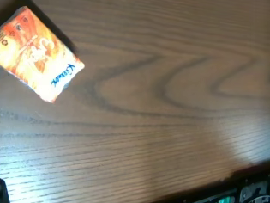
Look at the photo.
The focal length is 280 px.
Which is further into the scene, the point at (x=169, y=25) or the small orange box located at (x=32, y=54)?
the point at (x=169, y=25)

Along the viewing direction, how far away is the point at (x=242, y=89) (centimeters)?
44.2 centimeters

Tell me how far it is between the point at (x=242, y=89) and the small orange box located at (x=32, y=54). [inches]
13.0 inches

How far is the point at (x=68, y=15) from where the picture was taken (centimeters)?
28.0 centimeters

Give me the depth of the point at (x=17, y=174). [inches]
11.2 inches

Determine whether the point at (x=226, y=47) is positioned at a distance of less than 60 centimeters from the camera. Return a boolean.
true

